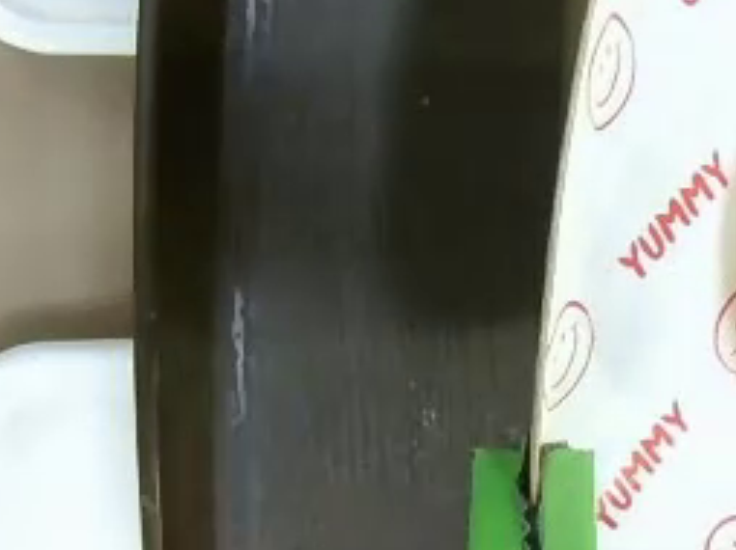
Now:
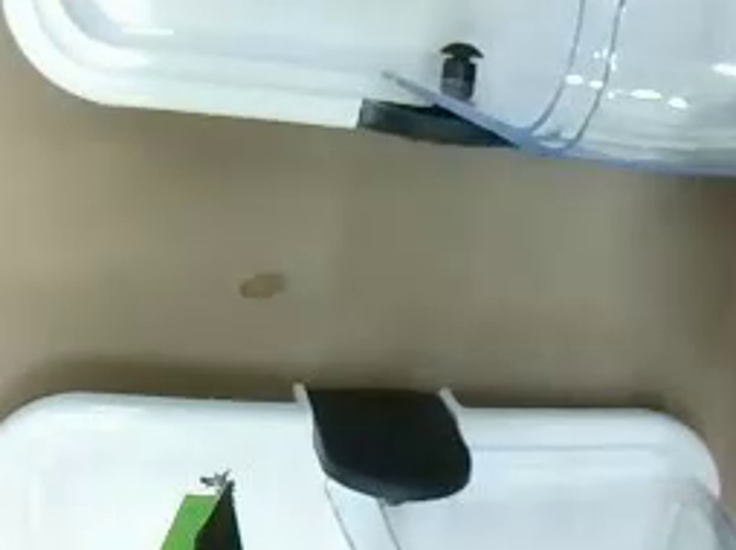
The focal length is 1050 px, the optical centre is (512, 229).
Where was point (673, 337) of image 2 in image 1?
hidden
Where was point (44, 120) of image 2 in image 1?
out of view
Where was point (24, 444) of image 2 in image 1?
out of view
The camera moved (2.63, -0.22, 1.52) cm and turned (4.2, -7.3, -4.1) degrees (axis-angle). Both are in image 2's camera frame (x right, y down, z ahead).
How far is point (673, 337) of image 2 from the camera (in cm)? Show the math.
In image 1: hidden, so can't triangulate
Depth by eye: about 45.0 cm
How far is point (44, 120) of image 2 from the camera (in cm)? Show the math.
In image 1: out of view, so can't triangulate
Depth by eye: about 34.9 cm
